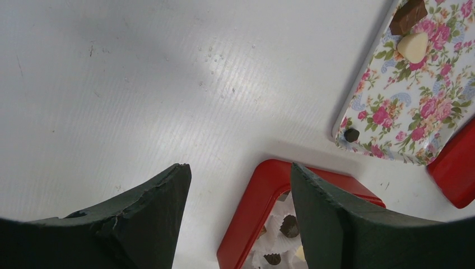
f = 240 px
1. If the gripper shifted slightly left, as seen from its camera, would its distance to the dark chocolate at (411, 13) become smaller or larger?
larger
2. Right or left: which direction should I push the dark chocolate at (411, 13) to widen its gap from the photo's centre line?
right
